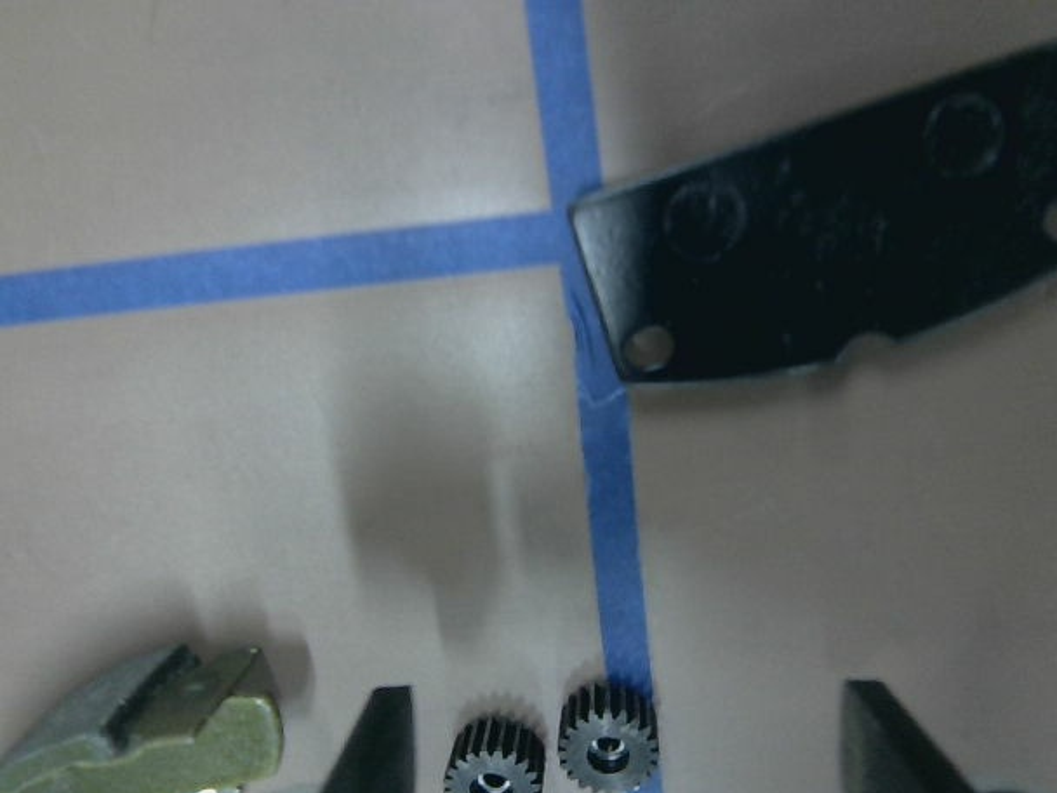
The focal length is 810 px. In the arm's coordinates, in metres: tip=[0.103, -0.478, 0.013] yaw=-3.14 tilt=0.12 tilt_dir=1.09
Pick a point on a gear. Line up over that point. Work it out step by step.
Gear: at (609, 746)
Where the gripper would land: (622, 664)
Error right in the picture ≈ -0.003 m
Error up in the picture ≈ -0.017 m
Picture right, in the arm's axes = (cos(yaw), sin(yaw)) = (cos(-3.14), sin(-3.14)) = (-1.000, -0.002)
Picture up, in the arm's axes = (-sin(yaw), cos(yaw)) = (0.002, -1.000)
Move = error right × picture right + error up × picture up = -0.003 × (-1.000, -0.002) + (-0.017) × (0.002, -1.000) = (0.003, 0.017) m
Goal = tip + move = (0.103, -0.478) + (0.003, 0.017) = (0.106, -0.461) m
Distance to move = √(0.003² + 0.017²) = 0.017 m
Already lined up (within 0.02 m)? 0.017 < 0.02, so yes
